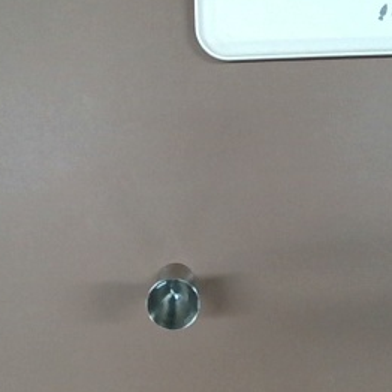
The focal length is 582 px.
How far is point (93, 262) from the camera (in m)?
0.628
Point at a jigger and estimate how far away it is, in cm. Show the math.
Position in the image: (174, 303)
Edge pixels: (148, 297), (199, 297)
Apparent size = 199 - 148 = 51 px
Actual size: about 4.6 cm
Depth = focal length * actual size / apparent size = 582 * 4.6 / 51 = 52.5 cm
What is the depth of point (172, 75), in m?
0.606
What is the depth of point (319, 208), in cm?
61.6
